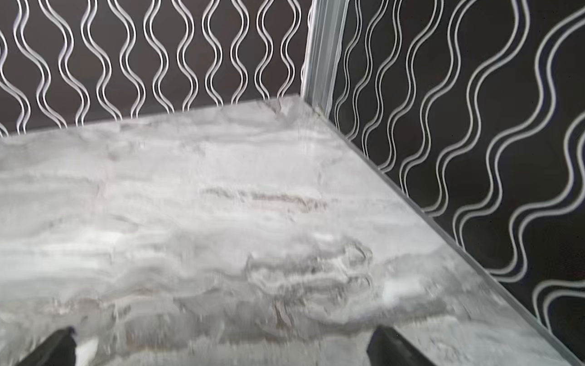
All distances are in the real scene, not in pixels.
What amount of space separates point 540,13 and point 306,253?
23.1 centimetres

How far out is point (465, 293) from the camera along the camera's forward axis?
25.7 centimetres

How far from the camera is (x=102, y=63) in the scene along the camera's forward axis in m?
0.376

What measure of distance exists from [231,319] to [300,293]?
2.12 inches

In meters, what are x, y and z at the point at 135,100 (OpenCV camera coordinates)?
(-0.241, -0.119, 0.425)

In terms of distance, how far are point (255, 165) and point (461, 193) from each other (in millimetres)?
203

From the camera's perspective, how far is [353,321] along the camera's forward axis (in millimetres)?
225

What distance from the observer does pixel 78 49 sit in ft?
1.164

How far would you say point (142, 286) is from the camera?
21.4cm

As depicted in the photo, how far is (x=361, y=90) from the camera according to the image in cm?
45.7

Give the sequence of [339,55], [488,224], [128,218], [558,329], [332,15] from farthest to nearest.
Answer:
[339,55]
[332,15]
[488,224]
[558,329]
[128,218]

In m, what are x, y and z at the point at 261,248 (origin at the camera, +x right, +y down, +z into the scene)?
(-0.028, 0.051, 0.259)

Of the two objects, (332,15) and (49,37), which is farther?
(332,15)

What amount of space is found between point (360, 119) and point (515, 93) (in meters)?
0.208

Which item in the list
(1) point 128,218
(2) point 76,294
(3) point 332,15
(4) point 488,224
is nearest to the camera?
(2) point 76,294

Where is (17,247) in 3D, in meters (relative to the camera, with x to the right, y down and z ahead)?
(-0.235, 0.053, 0.217)

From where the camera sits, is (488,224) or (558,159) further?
(488,224)

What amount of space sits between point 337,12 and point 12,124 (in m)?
0.497

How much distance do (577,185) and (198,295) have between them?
270 mm

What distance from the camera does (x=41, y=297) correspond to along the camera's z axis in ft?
0.631

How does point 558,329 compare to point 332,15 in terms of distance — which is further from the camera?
point 332,15

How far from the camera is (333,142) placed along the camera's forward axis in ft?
1.307

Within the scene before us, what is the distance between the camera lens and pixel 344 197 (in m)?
0.323
